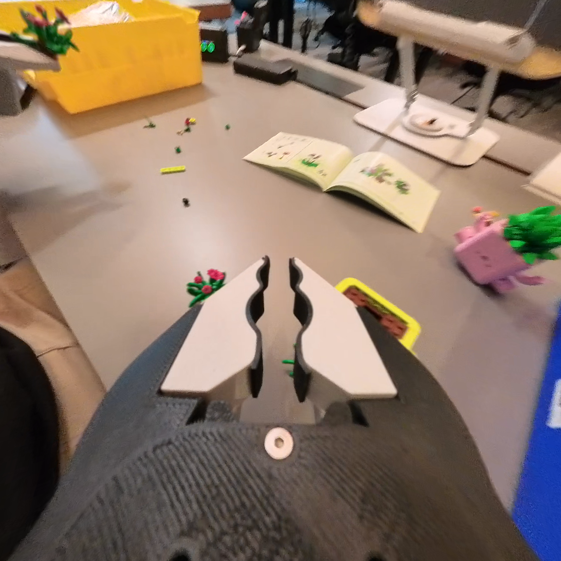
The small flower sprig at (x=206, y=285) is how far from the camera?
That's 0.201 metres.
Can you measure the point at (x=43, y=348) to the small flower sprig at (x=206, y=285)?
Roughly 0.161 metres.
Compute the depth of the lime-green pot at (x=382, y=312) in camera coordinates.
Around 0.181 metres.
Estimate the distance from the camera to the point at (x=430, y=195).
The depth is 0.322 metres.
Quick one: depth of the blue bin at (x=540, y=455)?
0.152 metres from the camera.
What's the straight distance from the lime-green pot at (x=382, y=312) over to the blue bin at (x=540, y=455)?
Straight line: 0.129 metres.
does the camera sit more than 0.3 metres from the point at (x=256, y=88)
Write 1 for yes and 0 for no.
1
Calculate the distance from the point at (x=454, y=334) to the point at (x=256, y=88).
They're about 0.596 metres apart.
